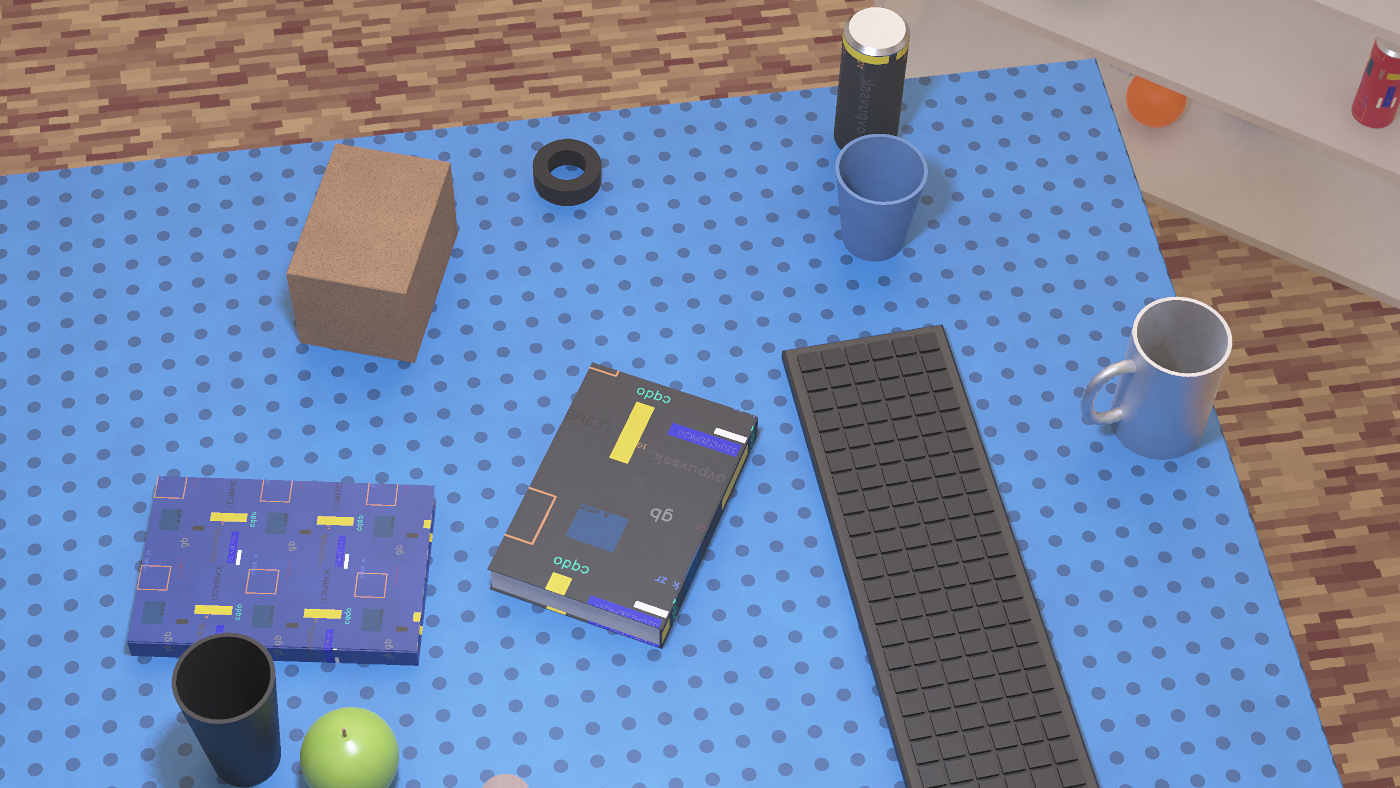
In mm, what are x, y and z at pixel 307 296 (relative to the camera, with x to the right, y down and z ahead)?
(-299, -74, 1856)

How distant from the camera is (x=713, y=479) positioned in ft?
5.937

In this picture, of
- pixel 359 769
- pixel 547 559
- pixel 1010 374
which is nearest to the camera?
pixel 359 769

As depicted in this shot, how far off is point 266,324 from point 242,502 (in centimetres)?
18.0

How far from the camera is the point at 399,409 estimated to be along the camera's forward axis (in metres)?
1.876

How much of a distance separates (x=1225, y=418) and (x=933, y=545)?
1316 millimetres

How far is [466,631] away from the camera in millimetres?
1765

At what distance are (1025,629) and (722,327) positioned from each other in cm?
35.5

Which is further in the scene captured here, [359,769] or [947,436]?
[947,436]

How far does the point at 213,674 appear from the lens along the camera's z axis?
1.655m

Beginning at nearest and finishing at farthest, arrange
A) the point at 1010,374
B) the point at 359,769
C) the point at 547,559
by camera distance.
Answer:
the point at 359,769 < the point at 547,559 < the point at 1010,374

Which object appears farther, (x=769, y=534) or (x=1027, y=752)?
(x=769, y=534)

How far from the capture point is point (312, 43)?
3354 mm

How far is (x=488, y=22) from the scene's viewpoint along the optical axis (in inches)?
133.17

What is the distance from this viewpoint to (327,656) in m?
1.741

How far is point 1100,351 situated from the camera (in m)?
1.920

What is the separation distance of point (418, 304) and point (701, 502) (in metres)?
0.276

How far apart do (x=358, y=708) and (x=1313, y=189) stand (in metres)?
1.926

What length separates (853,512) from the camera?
181.0 cm

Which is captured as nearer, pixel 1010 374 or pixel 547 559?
pixel 547 559

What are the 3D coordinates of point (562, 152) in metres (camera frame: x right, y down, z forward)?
(-0.113, -0.199, 2.006)

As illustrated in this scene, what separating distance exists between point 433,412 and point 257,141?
1.471 metres

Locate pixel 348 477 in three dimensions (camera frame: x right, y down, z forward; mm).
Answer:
(-265, 63, 1839)
